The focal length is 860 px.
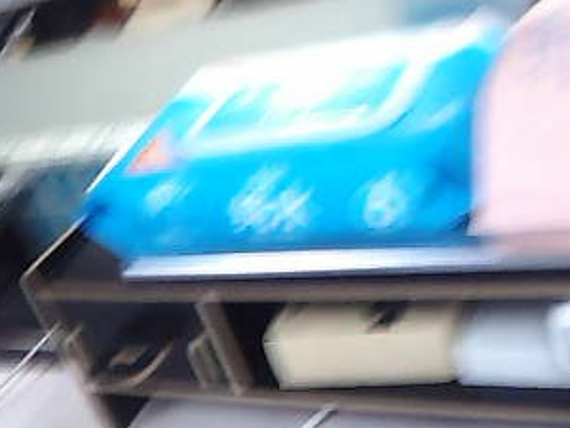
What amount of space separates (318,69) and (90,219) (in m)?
0.139

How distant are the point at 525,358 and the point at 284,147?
0.139 metres

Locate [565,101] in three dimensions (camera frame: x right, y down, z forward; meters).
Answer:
(0.100, -0.040, 0.314)

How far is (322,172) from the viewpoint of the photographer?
363 millimetres

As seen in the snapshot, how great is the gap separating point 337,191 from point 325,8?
0.730ft

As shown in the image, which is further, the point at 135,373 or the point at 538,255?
the point at 135,373

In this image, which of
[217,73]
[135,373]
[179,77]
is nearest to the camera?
[135,373]

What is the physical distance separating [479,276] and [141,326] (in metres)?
0.178

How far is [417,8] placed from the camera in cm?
46.5

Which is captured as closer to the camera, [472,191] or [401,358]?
[472,191]

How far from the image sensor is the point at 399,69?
41.2 centimetres

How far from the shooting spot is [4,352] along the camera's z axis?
24.60 inches

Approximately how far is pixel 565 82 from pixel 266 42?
29.3 cm

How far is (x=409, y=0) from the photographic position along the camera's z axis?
46.5 cm

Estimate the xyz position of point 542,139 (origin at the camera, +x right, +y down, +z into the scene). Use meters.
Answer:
(0.092, -0.026, 0.312)

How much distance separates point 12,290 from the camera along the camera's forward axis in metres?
0.705

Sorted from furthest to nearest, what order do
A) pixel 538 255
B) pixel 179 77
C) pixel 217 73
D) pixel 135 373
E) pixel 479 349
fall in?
pixel 179 77 → pixel 217 73 → pixel 135 373 → pixel 479 349 → pixel 538 255

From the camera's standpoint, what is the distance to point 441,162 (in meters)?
0.347

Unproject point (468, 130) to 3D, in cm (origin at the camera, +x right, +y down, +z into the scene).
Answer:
(7.4, -3.3, 35.0)

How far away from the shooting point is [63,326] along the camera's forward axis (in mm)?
461

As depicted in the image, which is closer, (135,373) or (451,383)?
(451,383)

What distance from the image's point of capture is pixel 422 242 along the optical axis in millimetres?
362

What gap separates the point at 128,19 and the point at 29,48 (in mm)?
99
